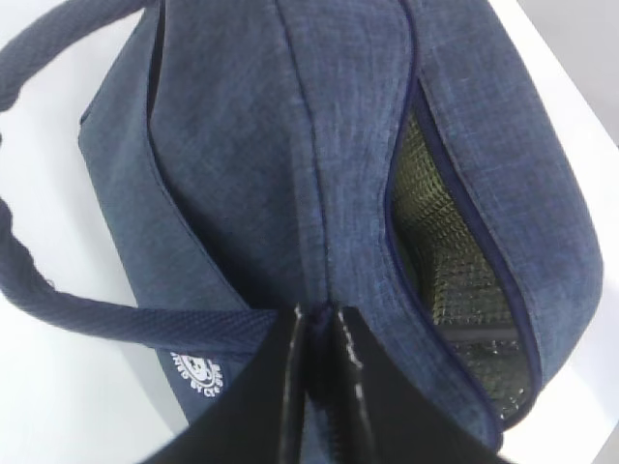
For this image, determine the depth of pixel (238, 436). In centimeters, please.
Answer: 6.7 cm
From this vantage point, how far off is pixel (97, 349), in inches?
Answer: 9.1 in
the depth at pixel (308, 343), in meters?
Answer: 0.104 m
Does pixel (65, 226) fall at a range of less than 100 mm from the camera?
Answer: no
